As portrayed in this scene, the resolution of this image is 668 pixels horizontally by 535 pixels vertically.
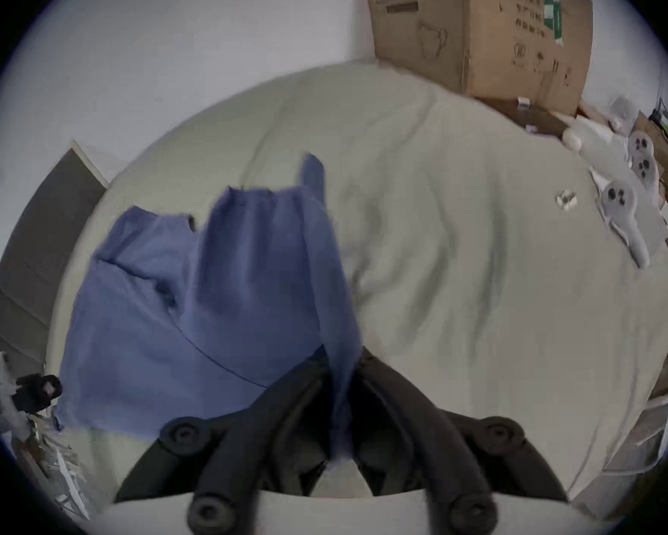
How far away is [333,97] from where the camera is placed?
33.6 cm

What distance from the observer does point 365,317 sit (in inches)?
5.48

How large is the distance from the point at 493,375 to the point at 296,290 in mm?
155

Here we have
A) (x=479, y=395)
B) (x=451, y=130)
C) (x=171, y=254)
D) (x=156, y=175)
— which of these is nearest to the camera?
(x=479, y=395)

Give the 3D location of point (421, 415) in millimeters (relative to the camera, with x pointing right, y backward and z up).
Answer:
(27, -54, -46)

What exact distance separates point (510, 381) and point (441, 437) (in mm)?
103

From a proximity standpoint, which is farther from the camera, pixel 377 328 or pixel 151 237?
pixel 151 237

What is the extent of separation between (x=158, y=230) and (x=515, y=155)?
1.581 ft

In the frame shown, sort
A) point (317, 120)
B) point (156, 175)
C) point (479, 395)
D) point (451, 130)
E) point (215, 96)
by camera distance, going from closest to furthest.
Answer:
point (479, 395) → point (451, 130) → point (317, 120) → point (156, 175) → point (215, 96)

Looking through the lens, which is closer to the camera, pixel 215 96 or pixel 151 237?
pixel 151 237

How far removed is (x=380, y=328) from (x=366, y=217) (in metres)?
0.09

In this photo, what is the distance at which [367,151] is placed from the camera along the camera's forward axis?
221mm

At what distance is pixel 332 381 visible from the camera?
0.09 m

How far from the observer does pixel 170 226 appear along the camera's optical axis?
0.732 feet

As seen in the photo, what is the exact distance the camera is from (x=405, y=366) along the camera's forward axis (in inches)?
4.70

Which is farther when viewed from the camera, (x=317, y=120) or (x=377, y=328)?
(x=317, y=120)

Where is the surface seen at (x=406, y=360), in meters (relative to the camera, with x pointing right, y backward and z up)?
(0.044, -0.121, -0.058)

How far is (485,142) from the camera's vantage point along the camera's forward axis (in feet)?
0.68

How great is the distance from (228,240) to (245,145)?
0.647ft

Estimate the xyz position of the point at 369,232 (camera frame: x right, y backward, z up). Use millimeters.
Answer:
(28, -169, 28)

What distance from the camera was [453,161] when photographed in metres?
0.20

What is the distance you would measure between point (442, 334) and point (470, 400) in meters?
0.05

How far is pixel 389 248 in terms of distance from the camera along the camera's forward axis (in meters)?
0.16
